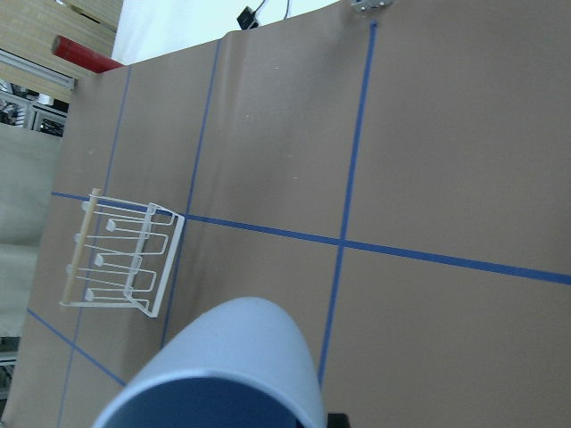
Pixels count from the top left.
**Tell me whether the surface at 135,171 is closer to the camera than the surface at 122,28.**
Yes.

**what's the real distance the surface at 298,142 to the surface at 122,28**
112.0 centimeters.

**Depth reading at the surface at 198,286?**
81.9 centimeters.

**Verify: the surface at 455,295 has smaller depth from the camera than the surface at 352,106.**
Yes.

